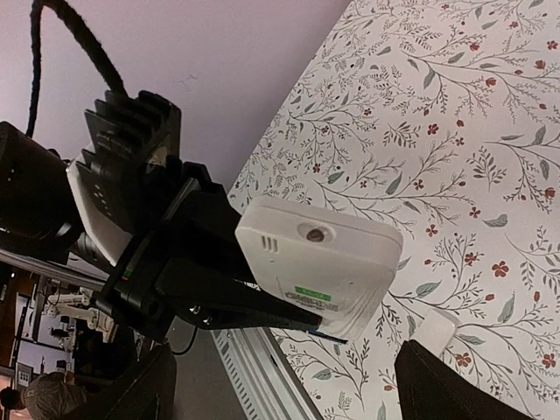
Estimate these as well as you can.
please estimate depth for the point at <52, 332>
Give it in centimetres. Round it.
266 cm.
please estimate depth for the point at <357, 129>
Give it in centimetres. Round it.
45 cm.
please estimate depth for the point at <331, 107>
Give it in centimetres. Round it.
52 cm.
